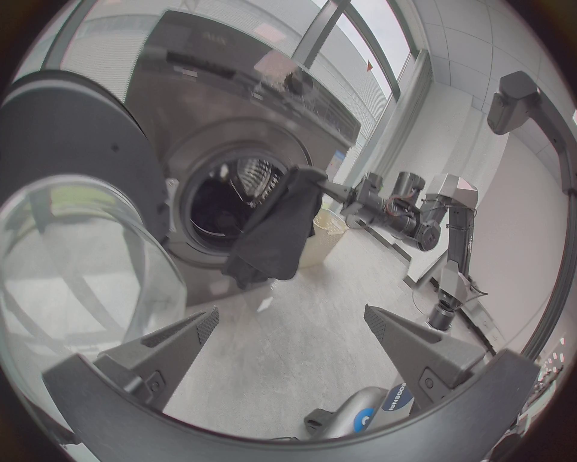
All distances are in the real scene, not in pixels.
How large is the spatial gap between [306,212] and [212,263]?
0.350 metres

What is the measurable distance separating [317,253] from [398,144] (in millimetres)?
1991

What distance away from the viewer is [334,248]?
4.908ft

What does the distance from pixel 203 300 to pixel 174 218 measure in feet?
1.318

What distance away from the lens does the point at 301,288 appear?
896 millimetres

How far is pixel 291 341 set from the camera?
601 mm

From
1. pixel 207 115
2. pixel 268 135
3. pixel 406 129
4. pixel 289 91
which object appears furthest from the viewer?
pixel 406 129

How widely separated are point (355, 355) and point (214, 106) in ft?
3.491

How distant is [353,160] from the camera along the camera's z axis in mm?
1922

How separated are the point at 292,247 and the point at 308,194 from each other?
0.344 ft

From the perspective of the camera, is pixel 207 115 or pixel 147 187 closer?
pixel 147 187

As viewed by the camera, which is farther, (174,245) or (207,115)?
(174,245)

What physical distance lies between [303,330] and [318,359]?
0.494 feet

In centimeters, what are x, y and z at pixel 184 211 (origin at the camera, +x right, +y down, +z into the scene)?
(-23.1, -4.1, 30.8)

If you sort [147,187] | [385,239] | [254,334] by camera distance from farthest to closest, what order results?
[385,239]
[254,334]
[147,187]

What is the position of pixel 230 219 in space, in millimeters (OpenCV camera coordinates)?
(-200, -39, 523)

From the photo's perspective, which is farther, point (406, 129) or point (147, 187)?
point (406, 129)

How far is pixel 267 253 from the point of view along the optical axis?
29.9cm

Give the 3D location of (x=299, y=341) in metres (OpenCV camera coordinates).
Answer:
(0.050, 0.503, 0.612)

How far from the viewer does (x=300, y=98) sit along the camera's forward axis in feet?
0.892

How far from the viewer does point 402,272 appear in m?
1.751

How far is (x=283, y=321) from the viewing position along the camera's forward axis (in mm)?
675

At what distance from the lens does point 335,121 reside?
361 millimetres
